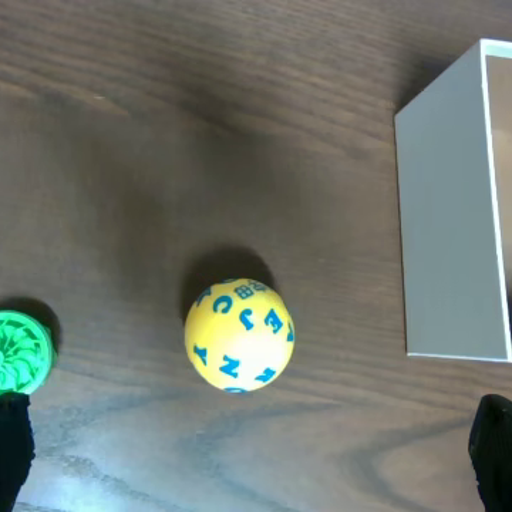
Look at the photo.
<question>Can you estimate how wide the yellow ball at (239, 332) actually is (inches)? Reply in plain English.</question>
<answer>The span of the yellow ball at (239, 332) from edge to edge is 2.4in.</answer>
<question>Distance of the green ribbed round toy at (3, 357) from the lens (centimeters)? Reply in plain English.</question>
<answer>The distance between the lens and the green ribbed round toy at (3, 357) is 25.5cm.</answer>
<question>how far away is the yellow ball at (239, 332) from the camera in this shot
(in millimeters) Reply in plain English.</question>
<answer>The camera is separated from the yellow ball at (239, 332) by 250mm.</answer>
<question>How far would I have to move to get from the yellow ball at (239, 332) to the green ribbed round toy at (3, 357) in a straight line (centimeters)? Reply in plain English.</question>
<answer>The 3D distance between the yellow ball at (239, 332) and the green ribbed round toy at (3, 357) comes to 13.2cm.</answer>
